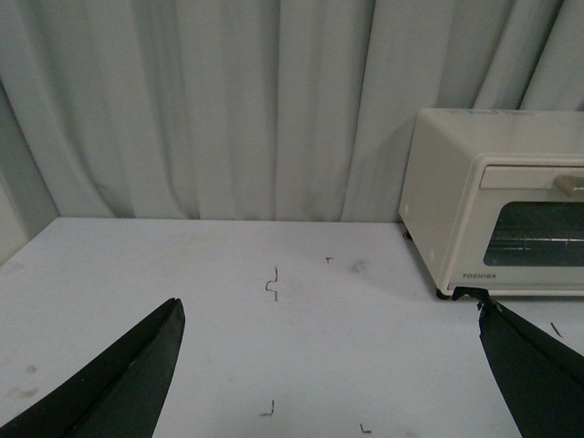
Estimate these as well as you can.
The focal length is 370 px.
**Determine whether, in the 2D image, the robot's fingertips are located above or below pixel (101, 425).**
The robot's fingertips appear above pixel (101, 425) in the 2D image.

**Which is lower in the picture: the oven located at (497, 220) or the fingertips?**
In the picture, the fingertips appear lower than the oven located at (497, 220).

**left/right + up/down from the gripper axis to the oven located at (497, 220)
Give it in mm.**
Move 230 mm right and 136 mm down.

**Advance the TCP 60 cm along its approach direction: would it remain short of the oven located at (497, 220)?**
no

